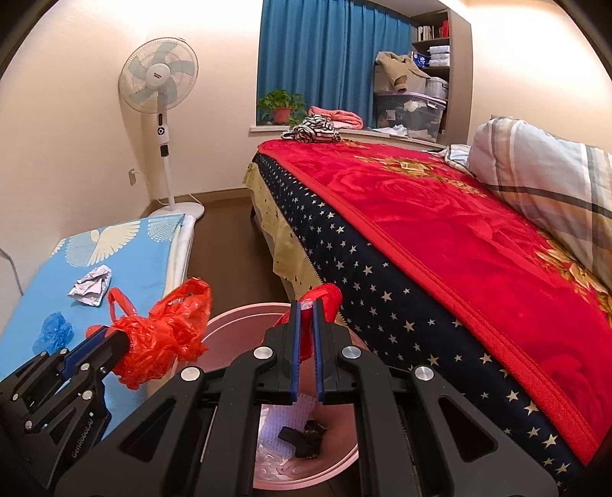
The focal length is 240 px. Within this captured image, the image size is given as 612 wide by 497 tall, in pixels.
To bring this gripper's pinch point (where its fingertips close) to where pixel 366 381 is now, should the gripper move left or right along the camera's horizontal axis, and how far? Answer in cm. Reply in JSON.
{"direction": "right", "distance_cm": 1.7}

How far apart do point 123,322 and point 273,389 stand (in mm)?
150

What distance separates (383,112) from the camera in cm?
205.9

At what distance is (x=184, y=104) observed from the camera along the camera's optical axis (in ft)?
3.698

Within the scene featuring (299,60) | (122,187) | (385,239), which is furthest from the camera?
(299,60)

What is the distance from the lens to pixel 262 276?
982 millimetres

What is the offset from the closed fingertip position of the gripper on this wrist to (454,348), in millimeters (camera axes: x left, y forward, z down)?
(-117, 18, 41)

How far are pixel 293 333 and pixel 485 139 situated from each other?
75.6 centimetres

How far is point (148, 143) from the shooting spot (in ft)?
3.842

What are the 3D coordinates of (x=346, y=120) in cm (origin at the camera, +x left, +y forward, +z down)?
(-31.1, 158.2, -99.8)

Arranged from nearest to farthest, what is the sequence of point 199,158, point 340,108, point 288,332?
point 288,332
point 199,158
point 340,108

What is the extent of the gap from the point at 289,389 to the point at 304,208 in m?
0.371

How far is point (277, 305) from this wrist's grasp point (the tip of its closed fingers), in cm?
21.3

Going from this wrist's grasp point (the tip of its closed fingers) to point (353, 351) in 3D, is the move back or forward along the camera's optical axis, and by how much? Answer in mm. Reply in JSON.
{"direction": "back", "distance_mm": 52}

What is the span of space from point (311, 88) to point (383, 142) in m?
0.895

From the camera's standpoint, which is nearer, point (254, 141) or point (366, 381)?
point (366, 381)

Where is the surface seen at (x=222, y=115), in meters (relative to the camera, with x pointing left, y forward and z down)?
(0.536, 1.273, -0.881)

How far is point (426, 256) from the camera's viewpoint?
0.728ft

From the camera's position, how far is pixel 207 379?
0.068m

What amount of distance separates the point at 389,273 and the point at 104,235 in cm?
66.0

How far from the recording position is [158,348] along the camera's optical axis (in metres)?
0.136

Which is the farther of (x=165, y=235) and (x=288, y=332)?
(x=165, y=235)

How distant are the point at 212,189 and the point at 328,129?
0.972 meters

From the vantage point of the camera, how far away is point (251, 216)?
132.6 cm

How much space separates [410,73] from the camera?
166.9cm

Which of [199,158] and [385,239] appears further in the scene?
[199,158]

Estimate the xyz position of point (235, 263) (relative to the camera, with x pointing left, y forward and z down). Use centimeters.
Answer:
(31.7, 103.6, 5.8)
